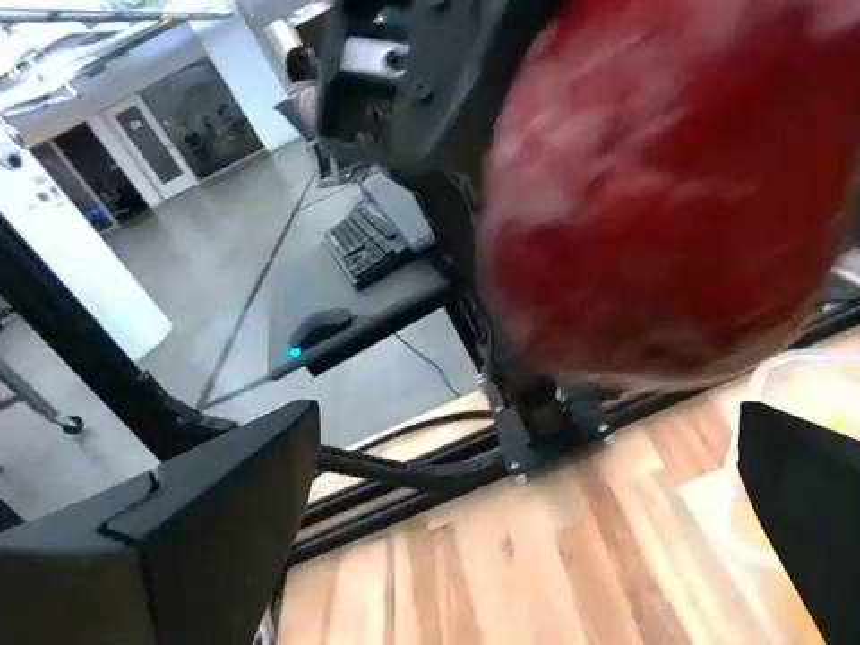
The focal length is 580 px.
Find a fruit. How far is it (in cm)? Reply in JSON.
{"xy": [685, 151], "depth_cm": 9.7}
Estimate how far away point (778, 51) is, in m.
0.090
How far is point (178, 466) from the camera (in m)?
0.076
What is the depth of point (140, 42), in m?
5.038
